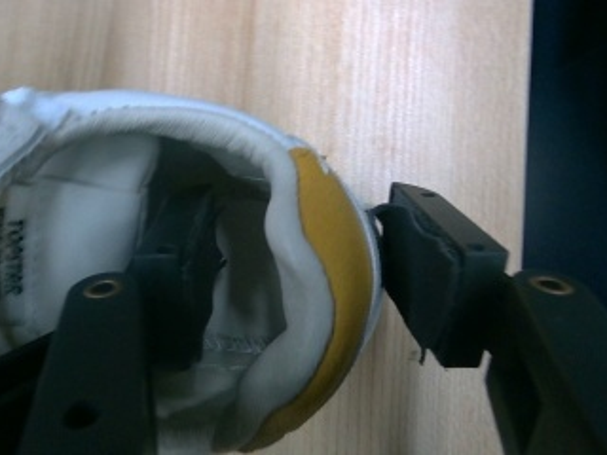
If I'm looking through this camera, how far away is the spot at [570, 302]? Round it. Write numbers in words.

Three inches.

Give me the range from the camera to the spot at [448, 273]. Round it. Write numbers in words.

Three inches.

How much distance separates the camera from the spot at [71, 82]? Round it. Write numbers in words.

Five inches.

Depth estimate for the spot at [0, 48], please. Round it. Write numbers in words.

Five inches.

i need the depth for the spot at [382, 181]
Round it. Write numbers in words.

Five inches.

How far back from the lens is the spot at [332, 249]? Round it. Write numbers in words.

Three inches.

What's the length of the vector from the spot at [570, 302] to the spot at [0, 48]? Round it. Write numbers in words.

Seven inches.

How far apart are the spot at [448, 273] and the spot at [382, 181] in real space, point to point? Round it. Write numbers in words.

Two inches.

